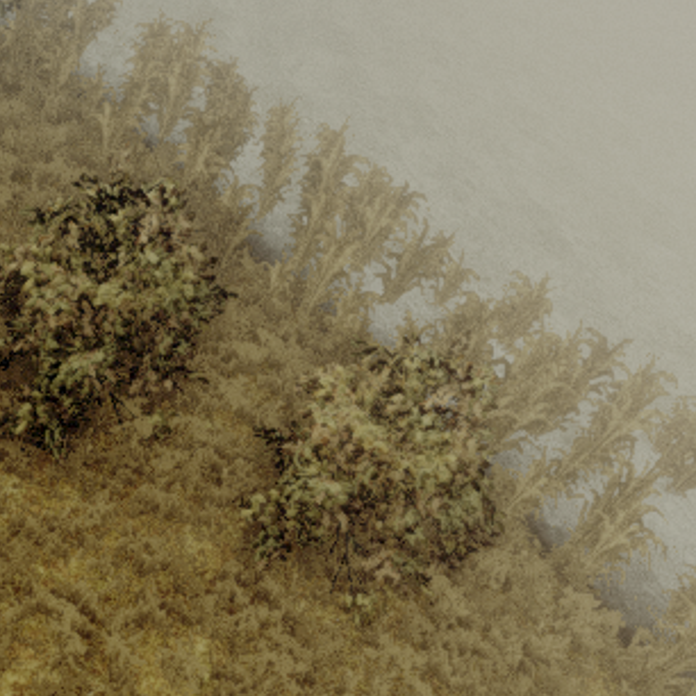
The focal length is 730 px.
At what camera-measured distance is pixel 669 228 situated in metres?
22.5

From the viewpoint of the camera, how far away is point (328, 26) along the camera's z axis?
79.4 ft

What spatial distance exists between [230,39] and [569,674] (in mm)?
17890

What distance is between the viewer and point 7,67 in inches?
509

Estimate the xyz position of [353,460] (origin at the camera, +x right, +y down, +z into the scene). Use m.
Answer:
(0.03, 1.19, 8.21)

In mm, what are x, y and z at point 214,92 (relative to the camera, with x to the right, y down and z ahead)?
(-2801, -5383, 14545)

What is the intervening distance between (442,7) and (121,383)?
28.7 metres

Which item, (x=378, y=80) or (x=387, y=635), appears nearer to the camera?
(x=387, y=635)

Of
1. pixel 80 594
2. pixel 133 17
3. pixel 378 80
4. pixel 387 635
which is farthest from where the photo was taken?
pixel 378 80

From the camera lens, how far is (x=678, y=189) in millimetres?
25576

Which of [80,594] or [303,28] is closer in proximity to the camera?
[80,594]

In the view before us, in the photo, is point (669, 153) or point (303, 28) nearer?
point (303, 28)

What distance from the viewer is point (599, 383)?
13.6 metres

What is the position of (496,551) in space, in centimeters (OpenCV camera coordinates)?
(183, 251, 977)

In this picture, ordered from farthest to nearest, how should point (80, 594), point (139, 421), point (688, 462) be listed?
point (688, 462) → point (139, 421) → point (80, 594)

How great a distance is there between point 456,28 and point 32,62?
71.2 feet

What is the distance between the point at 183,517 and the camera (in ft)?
28.1

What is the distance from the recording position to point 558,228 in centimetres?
1932

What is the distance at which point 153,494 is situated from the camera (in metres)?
8.37

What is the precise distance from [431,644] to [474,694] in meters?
0.64

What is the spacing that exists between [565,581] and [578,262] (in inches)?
394

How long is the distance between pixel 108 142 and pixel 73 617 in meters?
8.25
